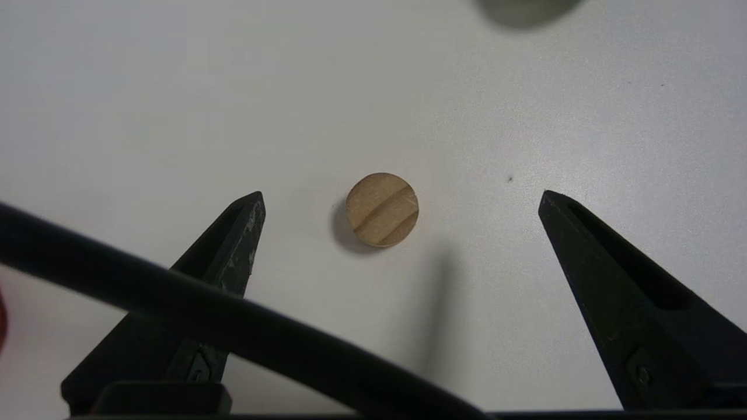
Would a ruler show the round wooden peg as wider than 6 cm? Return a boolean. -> false
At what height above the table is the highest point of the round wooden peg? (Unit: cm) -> 2.3 cm
